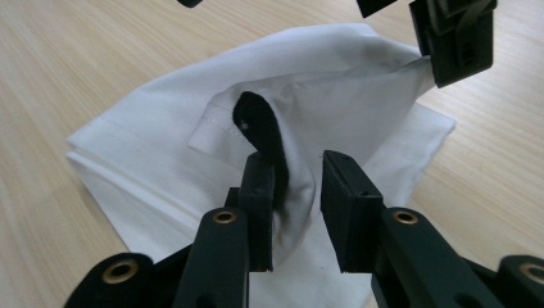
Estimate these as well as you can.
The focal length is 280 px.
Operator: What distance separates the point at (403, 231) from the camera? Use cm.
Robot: 6.4 centimetres from the camera.
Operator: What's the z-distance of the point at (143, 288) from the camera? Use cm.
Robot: The depth is 5.2 centimetres.
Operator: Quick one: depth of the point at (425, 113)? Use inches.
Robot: Approximately 7.7 inches.
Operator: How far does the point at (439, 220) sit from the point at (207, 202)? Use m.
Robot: I get 0.125 metres.
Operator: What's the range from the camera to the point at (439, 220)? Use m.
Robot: Its depth is about 0.151 metres.
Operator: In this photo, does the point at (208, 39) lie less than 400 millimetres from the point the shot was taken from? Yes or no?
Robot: Yes.
